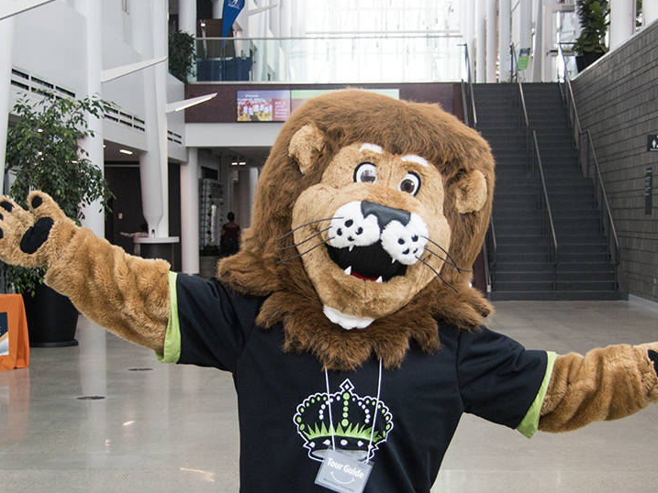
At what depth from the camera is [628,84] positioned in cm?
1596

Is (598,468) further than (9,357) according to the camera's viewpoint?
No

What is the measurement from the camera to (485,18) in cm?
4085

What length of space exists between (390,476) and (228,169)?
27.9 metres

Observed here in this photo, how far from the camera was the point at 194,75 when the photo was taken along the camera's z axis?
2212 centimetres

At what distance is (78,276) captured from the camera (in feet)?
6.68

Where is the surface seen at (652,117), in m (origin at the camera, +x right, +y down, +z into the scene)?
(4.66, -1.85, 14.55)

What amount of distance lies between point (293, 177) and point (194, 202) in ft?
67.0

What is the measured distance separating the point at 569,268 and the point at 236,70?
9310mm

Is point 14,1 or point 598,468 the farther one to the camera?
point 14,1

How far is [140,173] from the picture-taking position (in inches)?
811

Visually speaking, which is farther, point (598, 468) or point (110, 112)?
point (110, 112)

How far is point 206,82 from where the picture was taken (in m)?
22.2

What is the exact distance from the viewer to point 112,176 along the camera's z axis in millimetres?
22457

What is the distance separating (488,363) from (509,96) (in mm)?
19235

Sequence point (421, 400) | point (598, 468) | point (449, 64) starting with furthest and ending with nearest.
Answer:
point (449, 64) > point (598, 468) > point (421, 400)

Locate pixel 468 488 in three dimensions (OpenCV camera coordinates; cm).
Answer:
(69, 121, 493)

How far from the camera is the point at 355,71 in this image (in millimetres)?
22188

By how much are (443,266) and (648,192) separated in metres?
13.3

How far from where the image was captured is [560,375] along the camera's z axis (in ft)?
7.01

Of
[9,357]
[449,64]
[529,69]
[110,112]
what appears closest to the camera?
[9,357]

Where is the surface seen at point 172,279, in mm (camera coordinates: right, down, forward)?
(-329, 69, 2100)

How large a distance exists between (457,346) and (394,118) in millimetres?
502
